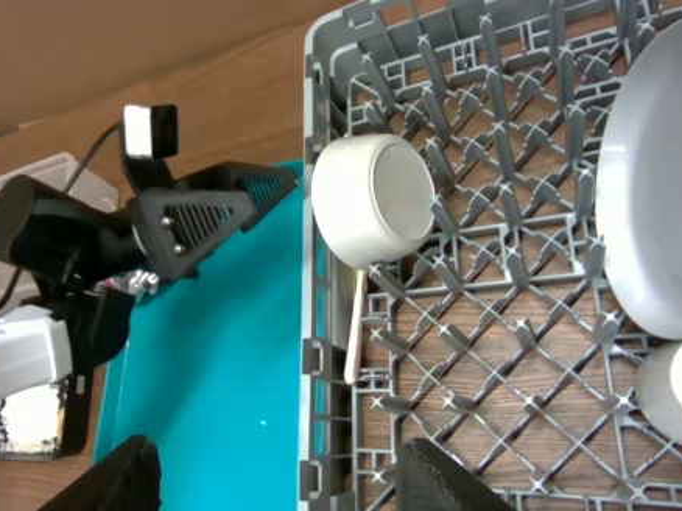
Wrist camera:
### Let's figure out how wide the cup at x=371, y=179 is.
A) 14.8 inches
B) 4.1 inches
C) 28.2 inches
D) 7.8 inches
B

